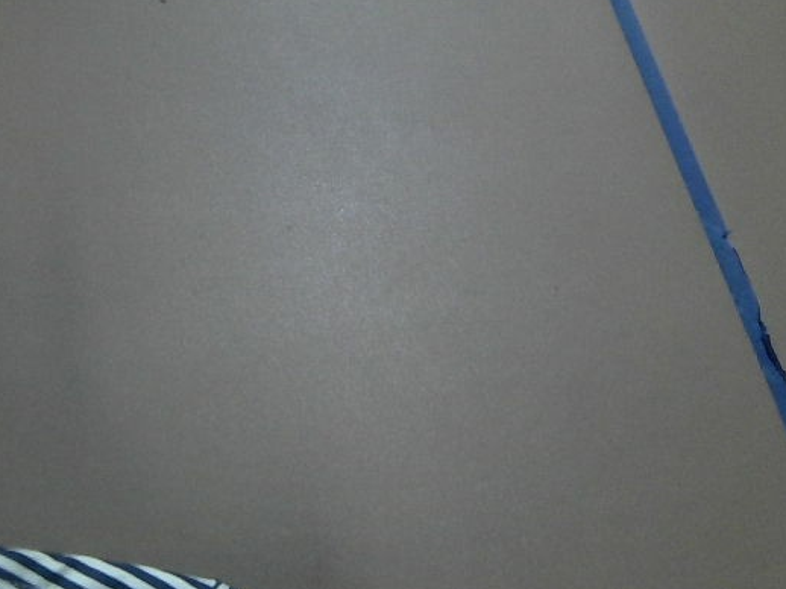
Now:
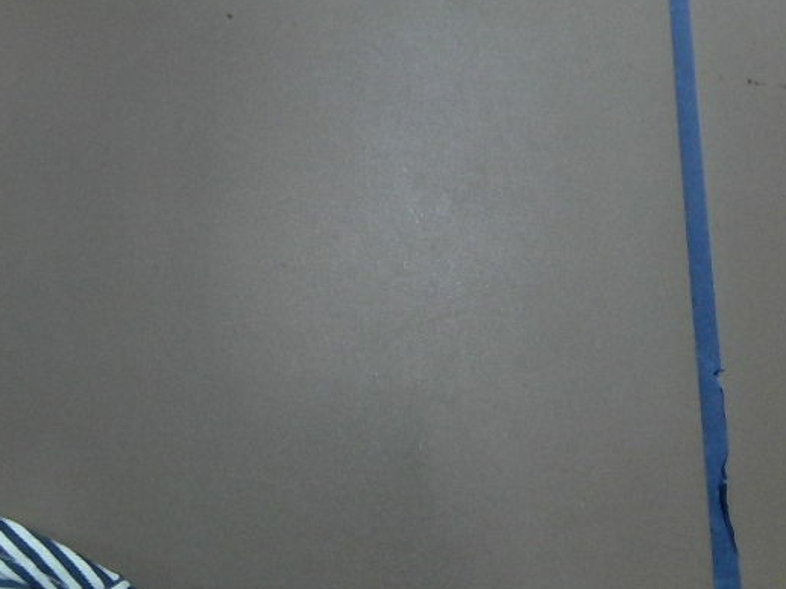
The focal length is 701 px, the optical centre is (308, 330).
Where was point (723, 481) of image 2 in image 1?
[764, 333]
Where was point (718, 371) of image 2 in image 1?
[726, 233]
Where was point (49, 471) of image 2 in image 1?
[107, 493]
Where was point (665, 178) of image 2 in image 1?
[622, 70]
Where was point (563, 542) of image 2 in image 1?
[640, 428]
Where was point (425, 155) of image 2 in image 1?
[395, 95]
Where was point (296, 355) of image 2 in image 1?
[328, 314]
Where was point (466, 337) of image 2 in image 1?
[488, 257]
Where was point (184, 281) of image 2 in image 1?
[192, 267]
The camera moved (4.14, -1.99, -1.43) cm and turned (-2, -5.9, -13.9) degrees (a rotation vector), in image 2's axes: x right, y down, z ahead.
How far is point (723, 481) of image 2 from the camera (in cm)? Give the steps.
In image 1: (764, 333)
Lens distortion: small
Without the rotation = (764, 333) rotated by (2, 5.9, 13.9) degrees = (860, 435)
Disparity in x = 860 - 723 = 137 px
Pixels from centre = 860 - 308 = 552 px
Depth = (focal length * move right - pixels from centre * move ahead) / disparity = (701 * 4.14 - 552 * (-1.43)) / 137 = (2902.14 - (-789.36)) / 137 = 3691.5 / 137 = 26.9 cm
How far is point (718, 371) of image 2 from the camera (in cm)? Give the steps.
In image 1: (726, 233)
Lens distortion: small
Without the rotation = (726, 233) rotated by (2, 5.9, 13.9) degrees = (847, 321)
Disparity in x = 847 - 718 = 129 px
Pixels from centre = 847 - 308 = 539 px
Depth = (focal length * move right - pixels from centre * move ahead) / disparity = (701 * 4.14 - 539 * (-1.43)) / 129 = (2902.14 - (-770.77)) / 129 = 3672.91 / 129 = 28.5 cm
